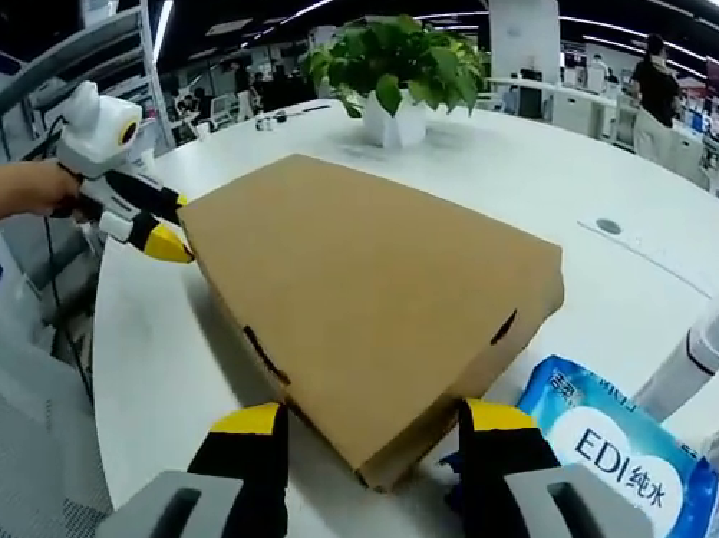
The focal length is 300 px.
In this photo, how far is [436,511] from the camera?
123 millimetres

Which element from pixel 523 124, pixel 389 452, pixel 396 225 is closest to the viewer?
pixel 389 452

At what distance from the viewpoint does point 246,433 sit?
81mm

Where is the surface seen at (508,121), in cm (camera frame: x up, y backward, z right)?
(45.1, -75.7, 44.7)

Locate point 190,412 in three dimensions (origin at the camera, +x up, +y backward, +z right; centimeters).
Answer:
(-11.1, -19.0, -13.3)

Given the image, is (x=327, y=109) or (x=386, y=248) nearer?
(x=386, y=248)

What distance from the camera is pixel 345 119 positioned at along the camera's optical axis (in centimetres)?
91.3

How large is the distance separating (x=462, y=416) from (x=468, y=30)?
21.020 ft

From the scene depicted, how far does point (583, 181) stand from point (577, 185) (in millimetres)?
31

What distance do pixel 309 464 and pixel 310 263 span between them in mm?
123

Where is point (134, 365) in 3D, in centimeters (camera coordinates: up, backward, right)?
(-9.5, -22.9, -22.6)

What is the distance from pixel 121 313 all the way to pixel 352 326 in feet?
1.140

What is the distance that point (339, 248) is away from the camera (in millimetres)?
162

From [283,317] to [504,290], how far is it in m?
0.099

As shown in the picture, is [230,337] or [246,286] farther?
[230,337]

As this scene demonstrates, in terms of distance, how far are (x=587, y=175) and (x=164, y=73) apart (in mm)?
6988

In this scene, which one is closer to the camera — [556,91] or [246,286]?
[246,286]

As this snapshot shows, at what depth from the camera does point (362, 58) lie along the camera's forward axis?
0.447 meters

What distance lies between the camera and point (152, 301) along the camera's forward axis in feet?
0.992

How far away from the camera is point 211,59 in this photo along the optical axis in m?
4.615

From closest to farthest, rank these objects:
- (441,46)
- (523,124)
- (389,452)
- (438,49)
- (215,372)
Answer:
(389,452) < (215,372) < (438,49) < (441,46) < (523,124)

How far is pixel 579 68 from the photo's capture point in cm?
306.8

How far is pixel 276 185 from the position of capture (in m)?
0.245
